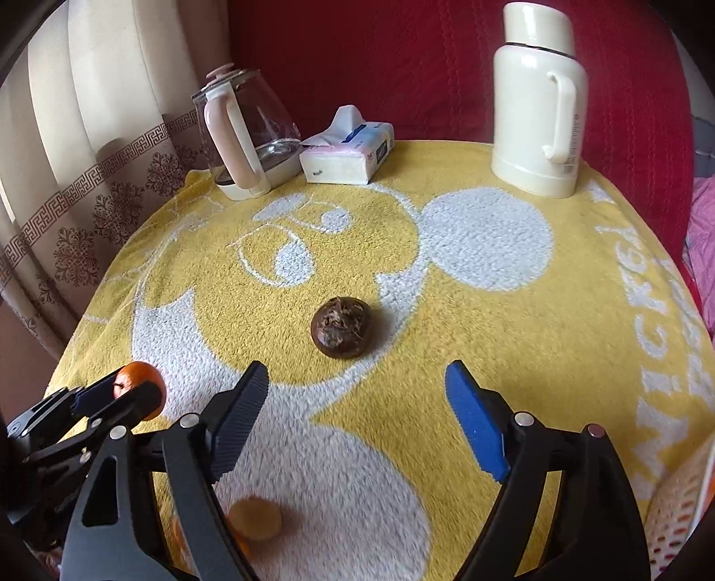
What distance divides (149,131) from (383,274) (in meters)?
0.757

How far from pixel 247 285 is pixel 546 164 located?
0.349 m

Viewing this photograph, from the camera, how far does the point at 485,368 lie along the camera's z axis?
0.491 feet

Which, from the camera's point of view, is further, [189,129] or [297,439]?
[189,129]

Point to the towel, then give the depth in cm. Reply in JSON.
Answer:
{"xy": [514, 335], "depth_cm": 15.9}

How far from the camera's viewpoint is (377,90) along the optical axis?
66.0cm

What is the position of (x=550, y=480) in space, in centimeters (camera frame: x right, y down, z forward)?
(10.7, 10.2, 9.3)

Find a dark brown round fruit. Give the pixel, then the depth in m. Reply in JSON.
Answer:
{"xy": [342, 327], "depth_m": 0.165}

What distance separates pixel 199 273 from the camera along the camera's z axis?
267mm

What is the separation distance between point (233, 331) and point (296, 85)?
896 millimetres

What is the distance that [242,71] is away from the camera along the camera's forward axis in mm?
261

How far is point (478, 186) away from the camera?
0.283 m

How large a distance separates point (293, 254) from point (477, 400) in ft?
0.684

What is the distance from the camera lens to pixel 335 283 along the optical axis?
0.220 m

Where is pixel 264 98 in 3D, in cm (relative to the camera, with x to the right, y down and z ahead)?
(-12.9, -28.1, 30.7)

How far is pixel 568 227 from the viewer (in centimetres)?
21.2

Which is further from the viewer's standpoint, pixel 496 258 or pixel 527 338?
pixel 496 258

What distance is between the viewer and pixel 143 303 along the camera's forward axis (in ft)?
0.829

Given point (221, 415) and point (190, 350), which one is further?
point (190, 350)
